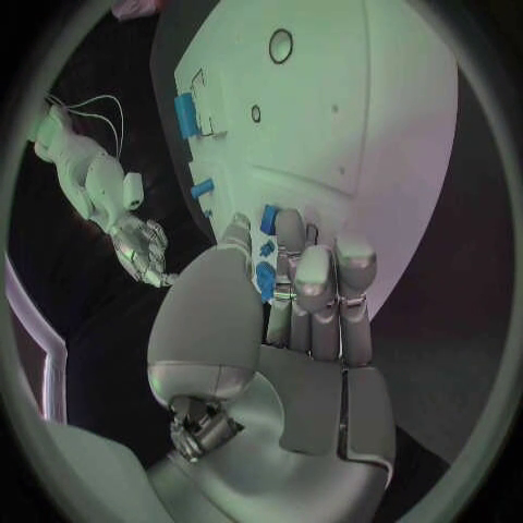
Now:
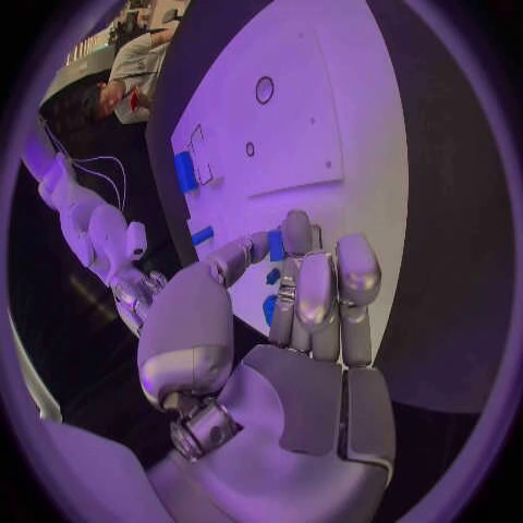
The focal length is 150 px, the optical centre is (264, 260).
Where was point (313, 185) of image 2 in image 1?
[320, 183]
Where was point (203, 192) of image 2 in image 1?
[205, 140]
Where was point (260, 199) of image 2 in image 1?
[263, 172]
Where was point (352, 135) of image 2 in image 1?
[379, 150]
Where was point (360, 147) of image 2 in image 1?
[384, 169]
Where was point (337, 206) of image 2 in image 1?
[341, 216]
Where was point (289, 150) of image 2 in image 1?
[300, 133]
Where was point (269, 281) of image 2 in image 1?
[263, 253]
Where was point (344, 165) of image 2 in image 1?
[360, 179]
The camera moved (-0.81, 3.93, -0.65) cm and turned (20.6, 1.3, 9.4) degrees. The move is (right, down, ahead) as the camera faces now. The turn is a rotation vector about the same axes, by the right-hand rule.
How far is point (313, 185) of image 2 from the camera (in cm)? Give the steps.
Same point in image 1: (320, 183)
Lens distortion: too large to triangulate
Estimated depth: about 12.2 cm
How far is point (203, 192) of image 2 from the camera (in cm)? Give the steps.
Same point in image 1: (205, 140)
Lens distortion: too large to triangulate
Estimated depth: about 24.3 cm
